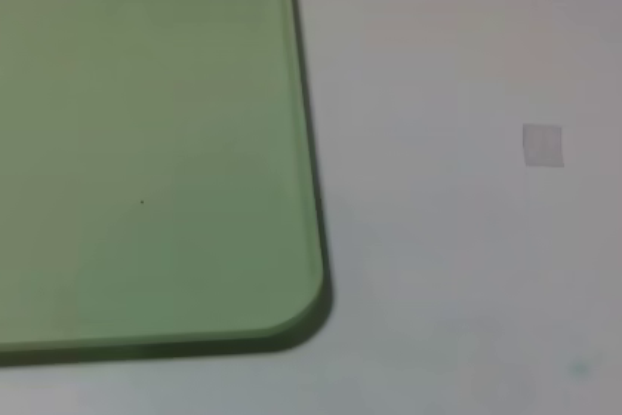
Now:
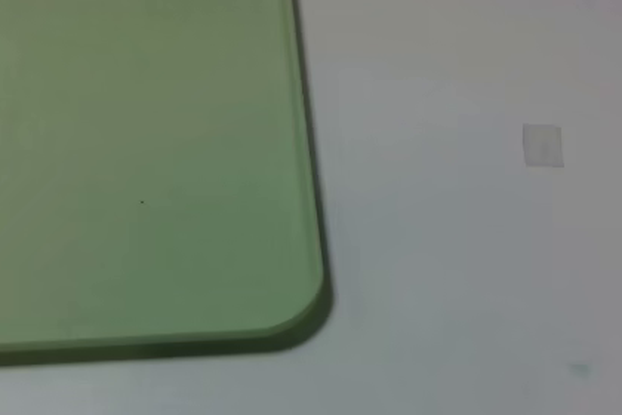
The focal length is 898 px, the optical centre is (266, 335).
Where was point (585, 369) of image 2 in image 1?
[585, 369]
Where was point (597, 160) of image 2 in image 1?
[597, 160]
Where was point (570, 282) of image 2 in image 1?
[570, 282]
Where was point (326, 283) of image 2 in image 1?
[326, 284]
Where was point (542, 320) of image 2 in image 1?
[542, 320]
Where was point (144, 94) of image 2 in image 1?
[143, 94]
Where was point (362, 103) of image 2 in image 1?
[361, 103]
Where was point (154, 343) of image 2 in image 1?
[154, 343]
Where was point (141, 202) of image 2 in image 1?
[140, 202]
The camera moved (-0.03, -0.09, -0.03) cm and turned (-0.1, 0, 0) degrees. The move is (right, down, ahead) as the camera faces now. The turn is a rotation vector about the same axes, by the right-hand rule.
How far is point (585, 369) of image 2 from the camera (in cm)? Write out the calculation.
In image 1: (585, 369)
Lens distortion: small
Corrected for the turn = (585, 369) rotated by (0.1, 0, 0) degrees = (585, 367)
Shift in y = 367 - 369 = -2 px, too small to triangulate
Depth by eye ≈ 41.1 cm
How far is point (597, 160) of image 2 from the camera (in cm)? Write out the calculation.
In image 1: (597, 160)
Lens distortion: small
Corrected for the turn = (597, 160) rotated by (0.1, 0, 0) degrees = (597, 158)
Shift in y = 158 - 160 = -2 px, too small to triangulate
Depth by eye ≈ 47.6 cm
